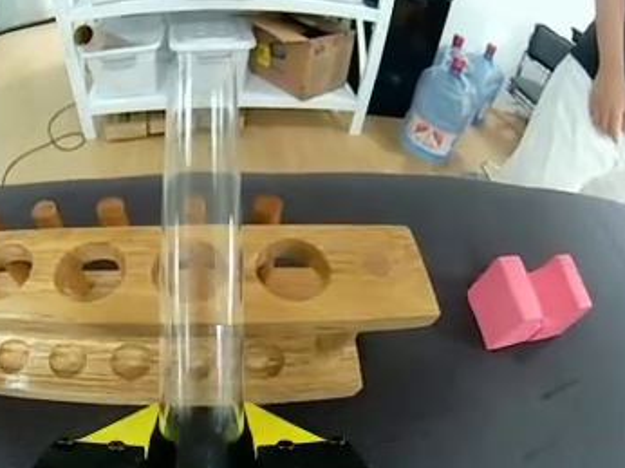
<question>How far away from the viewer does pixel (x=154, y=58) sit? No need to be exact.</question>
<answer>Approximately 1.20 m.</answer>
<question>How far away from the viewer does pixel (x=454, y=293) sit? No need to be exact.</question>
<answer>Approximately 0.23 m.</answer>
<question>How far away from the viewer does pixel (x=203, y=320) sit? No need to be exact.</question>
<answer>Approximately 0.09 m.</answer>
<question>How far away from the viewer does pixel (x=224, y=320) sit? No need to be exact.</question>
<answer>Approximately 0.09 m.</answer>
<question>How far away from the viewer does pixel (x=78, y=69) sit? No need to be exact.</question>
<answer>Approximately 1.11 m.</answer>
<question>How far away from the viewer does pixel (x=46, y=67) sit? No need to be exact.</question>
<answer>Approximately 1.71 m.</answer>
